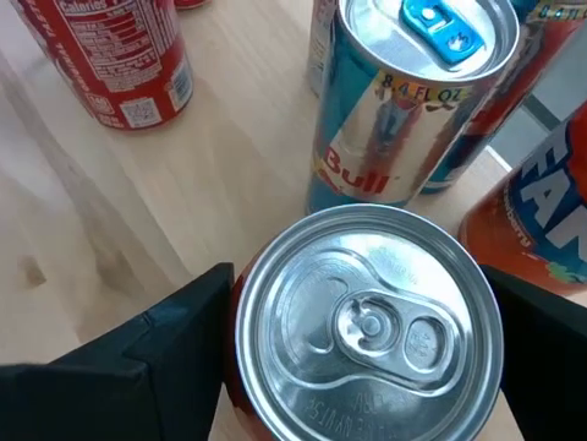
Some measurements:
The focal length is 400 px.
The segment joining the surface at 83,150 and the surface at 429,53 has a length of 263 mm.
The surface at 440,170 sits 207 mm from the camera.
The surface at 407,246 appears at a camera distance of 88 mm.
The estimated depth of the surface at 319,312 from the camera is 81 mm.
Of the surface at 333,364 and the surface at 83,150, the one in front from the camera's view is the surface at 333,364.
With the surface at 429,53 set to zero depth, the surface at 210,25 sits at 180 mm.
